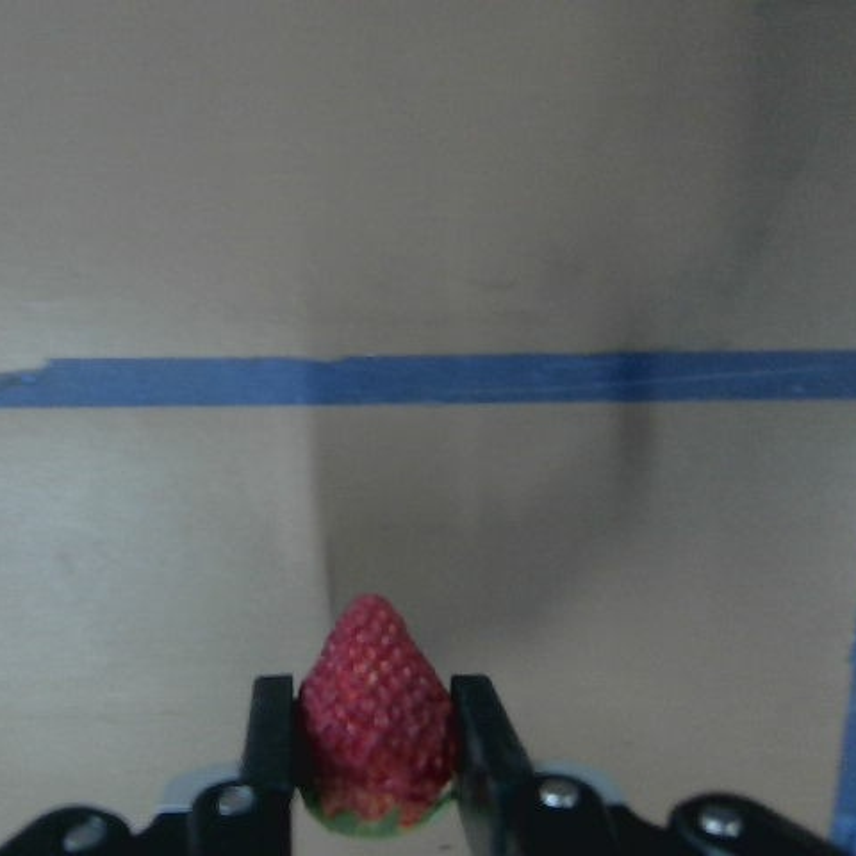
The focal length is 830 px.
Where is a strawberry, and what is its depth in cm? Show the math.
Pixel: (375, 712)
Edge pixels: (302, 717), (452, 710)
Span in the image = √((452 - 302)² + (717 - 710)²) = 150 px
Physical span ≈ 2.6 cm
Distance from the camera = focal length × physical span / span in the image = 830 × 2.6 / 150 = 14.4 cm
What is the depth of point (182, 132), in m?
0.157
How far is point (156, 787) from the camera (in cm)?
18.7
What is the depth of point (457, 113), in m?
0.156
